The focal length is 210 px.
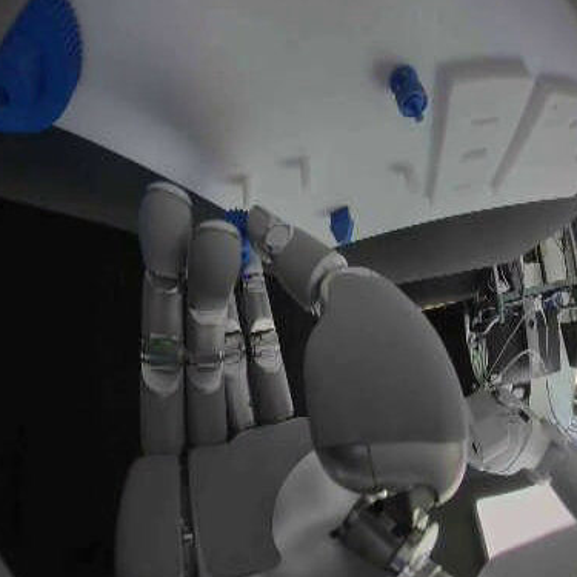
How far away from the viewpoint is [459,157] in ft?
0.326

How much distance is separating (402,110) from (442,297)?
4.496ft

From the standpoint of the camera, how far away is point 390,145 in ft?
0.356

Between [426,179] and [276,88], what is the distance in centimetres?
12.8

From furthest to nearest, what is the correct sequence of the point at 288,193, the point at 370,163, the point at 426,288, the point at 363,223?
the point at 426,288, the point at 363,223, the point at 288,193, the point at 370,163

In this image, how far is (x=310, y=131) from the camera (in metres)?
0.102

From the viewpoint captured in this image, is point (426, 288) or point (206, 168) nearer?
point (206, 168)

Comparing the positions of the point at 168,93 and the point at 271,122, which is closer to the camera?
the point at 168,93

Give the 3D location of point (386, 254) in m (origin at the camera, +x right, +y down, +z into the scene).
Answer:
(0.164, -0.047, 0.321)

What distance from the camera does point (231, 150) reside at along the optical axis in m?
0.108

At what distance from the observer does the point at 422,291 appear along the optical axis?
3.760ft

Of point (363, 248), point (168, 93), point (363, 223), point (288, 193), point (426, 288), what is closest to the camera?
point (168, 93)

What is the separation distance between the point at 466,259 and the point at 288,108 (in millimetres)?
481

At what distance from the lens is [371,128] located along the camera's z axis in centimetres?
9.8

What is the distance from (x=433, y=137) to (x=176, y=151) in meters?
0.152

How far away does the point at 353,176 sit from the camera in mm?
137

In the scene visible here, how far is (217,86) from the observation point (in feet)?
0.237

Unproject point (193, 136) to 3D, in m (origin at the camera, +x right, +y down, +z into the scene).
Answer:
(-0.051, -0.066, 0.094)

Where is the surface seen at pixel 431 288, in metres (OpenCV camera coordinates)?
(0.894, -0.009, 1.117)

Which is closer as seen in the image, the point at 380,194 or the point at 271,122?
the point at 271,122

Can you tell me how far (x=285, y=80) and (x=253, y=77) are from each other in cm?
1.4

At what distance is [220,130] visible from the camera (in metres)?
0.094

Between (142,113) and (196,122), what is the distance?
0.028 m
